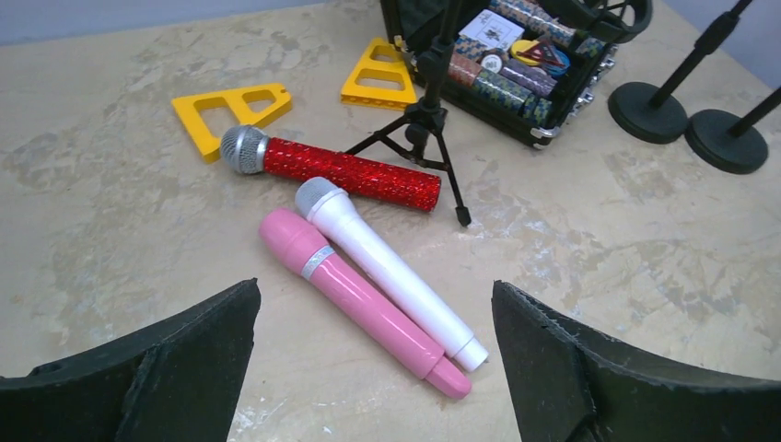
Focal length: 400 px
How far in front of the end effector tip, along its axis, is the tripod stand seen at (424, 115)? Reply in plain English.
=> Moving straight along its axis, the tool tip reaches the level of the tripod stand seen at (424, 115) after 25.1 cm.
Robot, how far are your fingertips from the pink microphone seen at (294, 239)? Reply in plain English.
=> Measured at the fingertips, my distance to the pink microphone seen at (294, 239) is 22.1 cm.
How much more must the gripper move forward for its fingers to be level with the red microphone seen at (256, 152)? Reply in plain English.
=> The red microphone seen at (256, 152) lies ahead of the gripper tips, along the gripper axis, by 23.9 cm.
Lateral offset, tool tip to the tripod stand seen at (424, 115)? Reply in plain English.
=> I need to move sideways to line up with the tripod stand seen at (424, 115), and the move is 3.5 cm to the right.
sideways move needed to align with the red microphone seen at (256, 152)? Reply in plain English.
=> The side-to-side move that centers the gripper on the red microphone seen at (256, 152) is 13.3 cm to the left.
